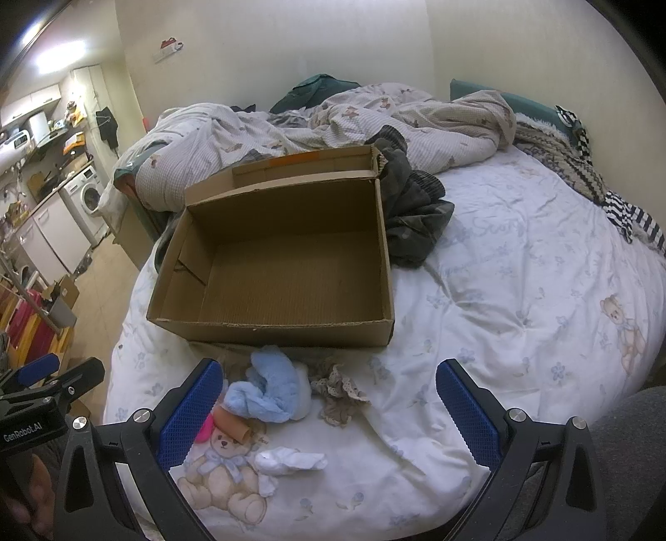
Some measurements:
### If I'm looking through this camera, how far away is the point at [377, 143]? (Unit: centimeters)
36.1 centimeters.

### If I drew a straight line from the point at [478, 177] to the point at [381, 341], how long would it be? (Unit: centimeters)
54.8 centimeters.

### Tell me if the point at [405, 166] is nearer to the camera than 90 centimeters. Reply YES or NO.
YES.

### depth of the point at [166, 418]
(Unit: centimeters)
6.2 centimeters.

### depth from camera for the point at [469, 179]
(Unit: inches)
21.1 inches.

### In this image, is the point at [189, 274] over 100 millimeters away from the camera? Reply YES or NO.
YES.

